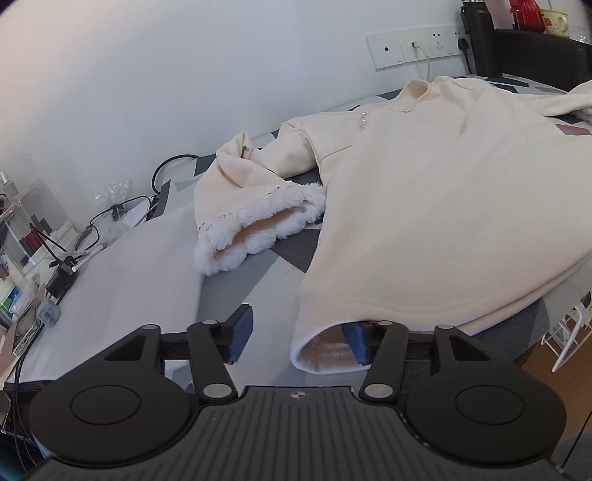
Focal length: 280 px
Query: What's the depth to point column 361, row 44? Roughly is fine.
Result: about 20 in
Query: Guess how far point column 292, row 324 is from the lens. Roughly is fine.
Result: about 7 in
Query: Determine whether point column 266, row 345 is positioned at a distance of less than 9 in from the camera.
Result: yes
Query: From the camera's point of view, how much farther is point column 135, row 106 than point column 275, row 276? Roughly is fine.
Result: about 10 in
